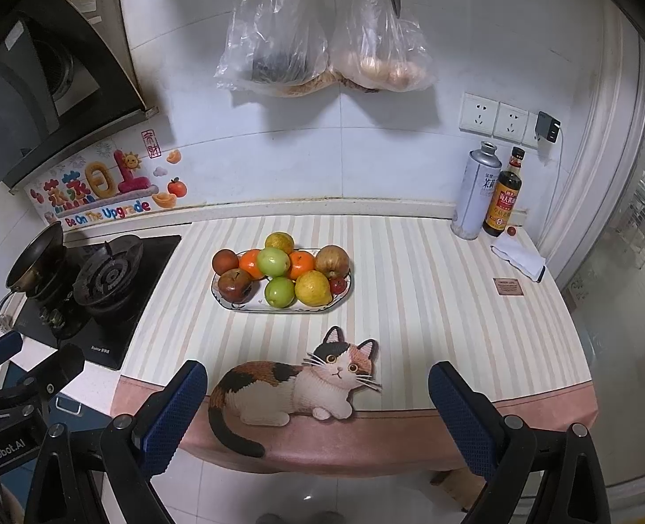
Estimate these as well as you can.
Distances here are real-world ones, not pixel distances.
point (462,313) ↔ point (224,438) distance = 48 centimeters
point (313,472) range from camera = 34 centimeters
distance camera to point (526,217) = 65 centimeters
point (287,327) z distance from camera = 48 centimeters
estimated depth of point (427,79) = 38 centimeters
